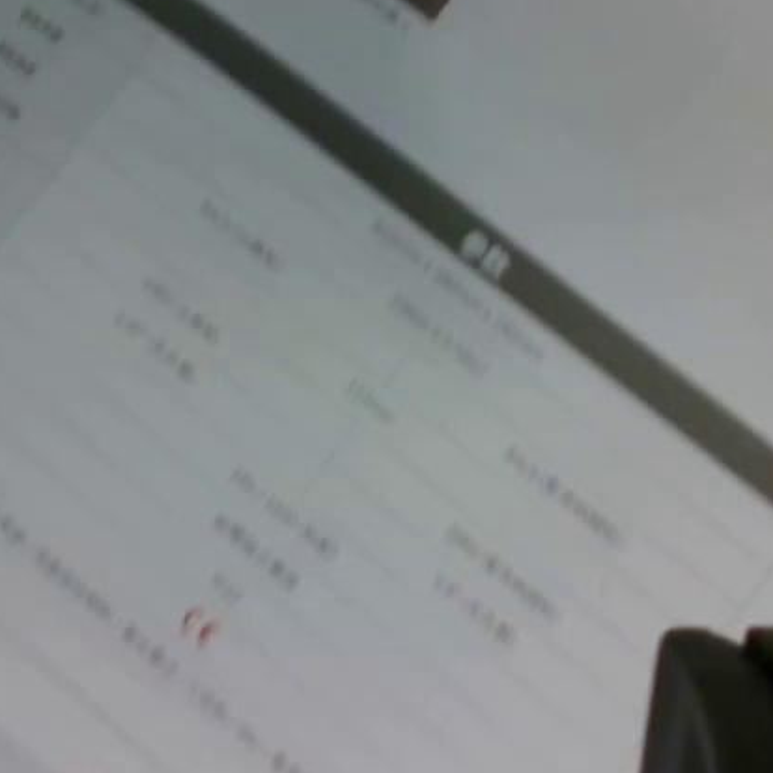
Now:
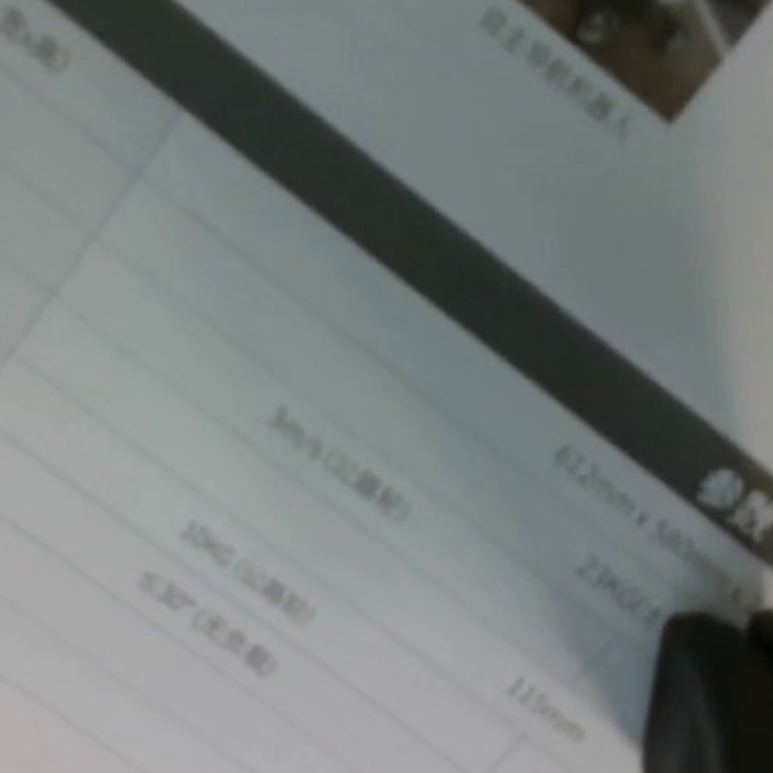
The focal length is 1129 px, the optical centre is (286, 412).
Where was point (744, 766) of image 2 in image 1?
on the gripper
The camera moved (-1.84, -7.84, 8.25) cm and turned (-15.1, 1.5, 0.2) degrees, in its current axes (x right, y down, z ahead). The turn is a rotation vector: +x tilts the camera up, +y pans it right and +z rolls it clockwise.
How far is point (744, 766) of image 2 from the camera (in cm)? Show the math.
Match in image 1: it moves with the camera, so can't triangulate
Estimated depth ≈ 9.0 cm
